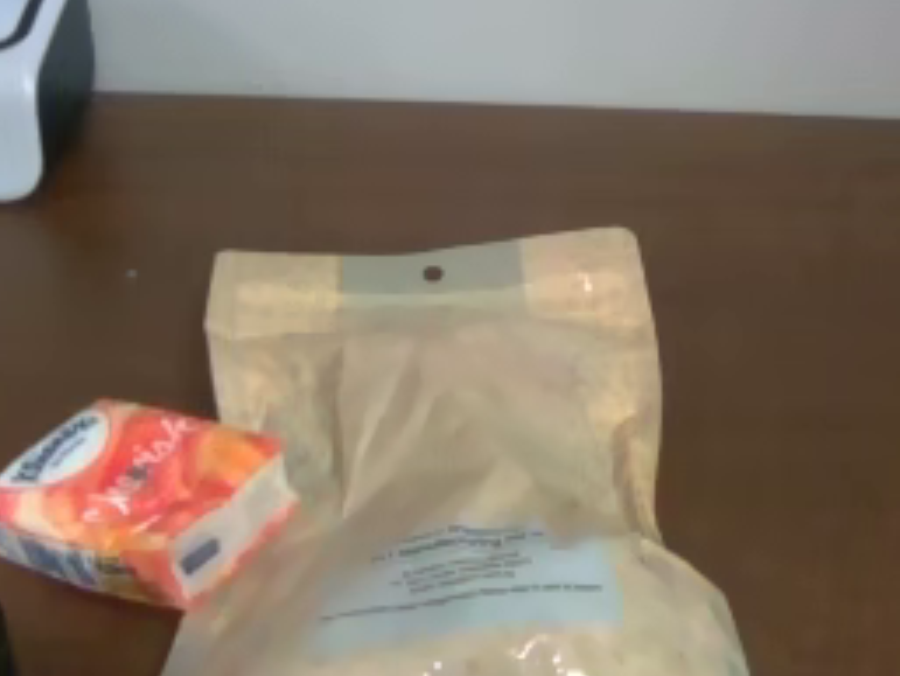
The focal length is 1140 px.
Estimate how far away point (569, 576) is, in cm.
27.9
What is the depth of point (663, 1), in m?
0.614
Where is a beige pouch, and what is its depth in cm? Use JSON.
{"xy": [464, 649], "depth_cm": 26.4}
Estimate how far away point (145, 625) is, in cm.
30.6
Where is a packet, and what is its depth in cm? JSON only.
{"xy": [141, 499], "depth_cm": 30.1}
